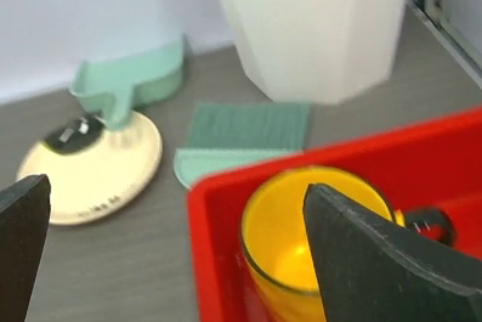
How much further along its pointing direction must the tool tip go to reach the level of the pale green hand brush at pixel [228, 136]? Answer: 219 mm.
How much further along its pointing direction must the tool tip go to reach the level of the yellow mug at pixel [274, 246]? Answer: 66 mm.
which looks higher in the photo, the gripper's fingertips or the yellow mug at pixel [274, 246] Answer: The gripper's fingertips.
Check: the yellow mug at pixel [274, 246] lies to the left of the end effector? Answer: No.
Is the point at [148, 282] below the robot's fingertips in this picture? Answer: Yes.
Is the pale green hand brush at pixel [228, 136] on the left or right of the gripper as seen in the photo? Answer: Right.
